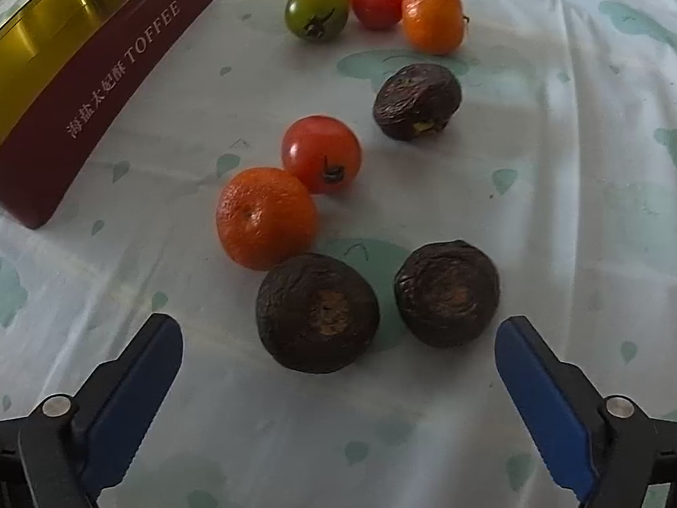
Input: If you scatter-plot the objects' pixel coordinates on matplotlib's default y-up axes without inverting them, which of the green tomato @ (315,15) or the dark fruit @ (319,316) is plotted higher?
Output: the dark fruit
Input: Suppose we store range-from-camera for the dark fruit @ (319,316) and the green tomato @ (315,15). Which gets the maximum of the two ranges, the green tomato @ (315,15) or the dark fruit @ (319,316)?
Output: the green tomato
